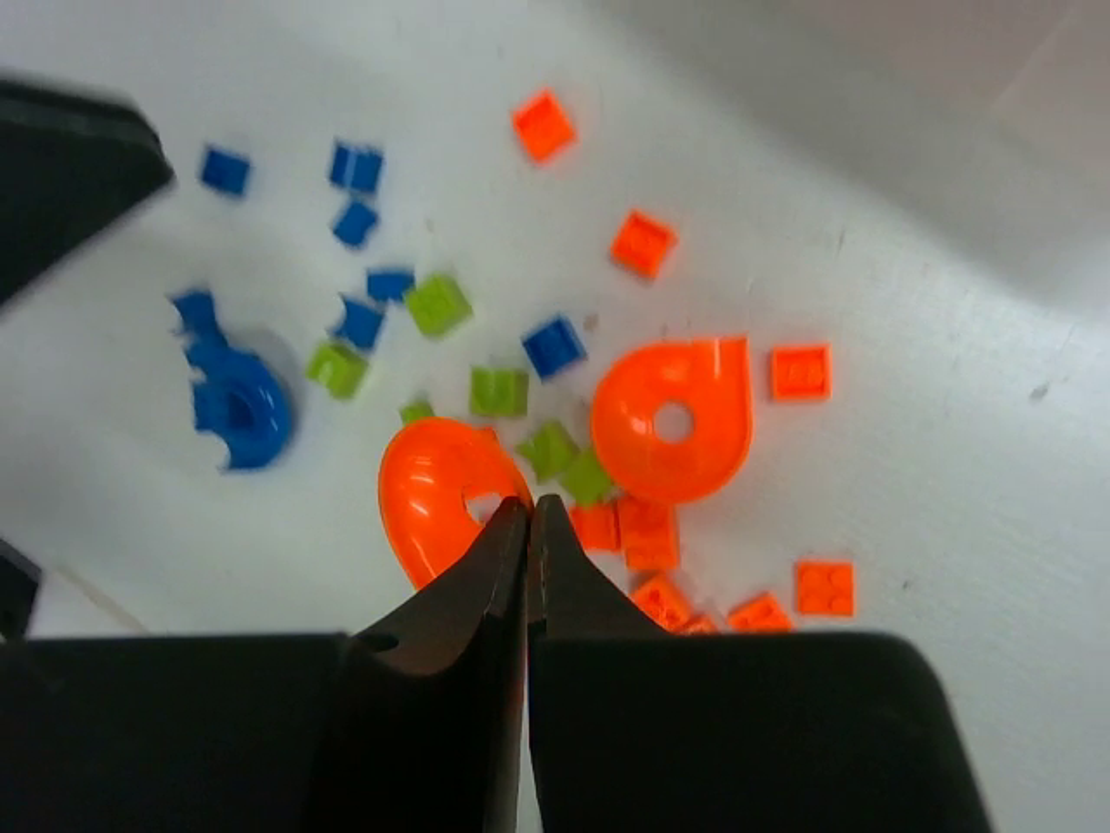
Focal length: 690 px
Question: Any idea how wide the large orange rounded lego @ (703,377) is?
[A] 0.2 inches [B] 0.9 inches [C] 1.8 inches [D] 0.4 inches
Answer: C

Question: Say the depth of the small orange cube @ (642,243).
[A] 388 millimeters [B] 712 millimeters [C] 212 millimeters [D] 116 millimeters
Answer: C

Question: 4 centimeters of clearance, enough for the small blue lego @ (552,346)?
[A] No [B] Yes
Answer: B

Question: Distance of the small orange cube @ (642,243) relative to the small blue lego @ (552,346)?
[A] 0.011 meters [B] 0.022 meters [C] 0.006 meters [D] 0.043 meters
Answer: D

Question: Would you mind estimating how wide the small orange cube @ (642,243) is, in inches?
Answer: 0.7 inches

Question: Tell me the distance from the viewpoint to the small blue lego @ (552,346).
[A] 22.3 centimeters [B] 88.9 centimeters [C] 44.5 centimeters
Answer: A

